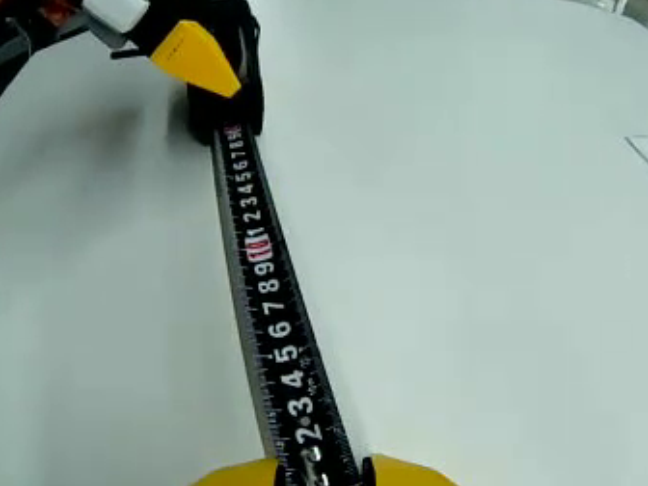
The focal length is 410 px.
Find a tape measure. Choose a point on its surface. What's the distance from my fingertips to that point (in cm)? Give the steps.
Where the fingertips would meet: at (339, 444), depth ≈ 12.5 cm
Tape measure: at (303, 425), depth ≈ 11.4 cm
Ahead = object depth - fingertip depth = 11.4 - 12.5 = -1.1 cm
Right of the fingertips ≈ -1.1 cm
Down from the fingertips ≈ -1.2 cm
Straight-line distance = √(ahead² + right² + down²) = √((-1.1)² + (-1.1)² + (-1.2)²) = 2.0 cm
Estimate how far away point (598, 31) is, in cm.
44.8
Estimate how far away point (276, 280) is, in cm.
15.9
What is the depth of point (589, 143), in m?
0.24
